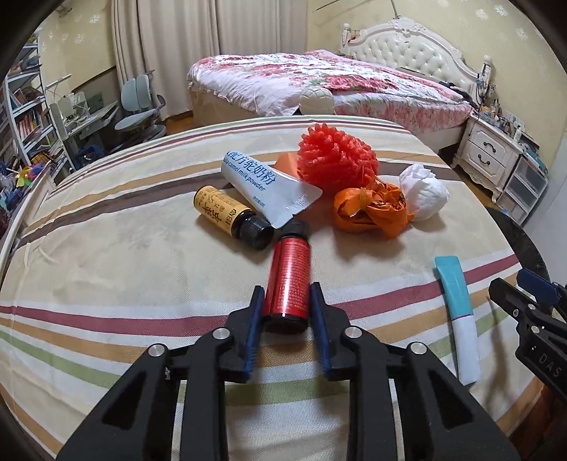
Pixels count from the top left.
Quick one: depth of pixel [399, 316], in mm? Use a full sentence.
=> The distance between the lens and pixel [399, 316] is 113 millimeters.
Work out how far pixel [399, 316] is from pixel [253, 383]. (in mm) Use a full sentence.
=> distance from pixel [399, 316] to pixel [253, 383] is roughly 92 millimeters
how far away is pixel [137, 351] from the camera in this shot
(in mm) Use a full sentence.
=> The camera sees pixel [137, 351] at a depth of 97 millimeters.
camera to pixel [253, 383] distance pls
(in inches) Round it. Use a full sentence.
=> The range from the camera to pixel [253, 383] is 4 inches.
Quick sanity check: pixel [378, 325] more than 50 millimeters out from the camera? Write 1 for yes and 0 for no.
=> 1
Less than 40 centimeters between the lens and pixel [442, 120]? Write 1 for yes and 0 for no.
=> 0
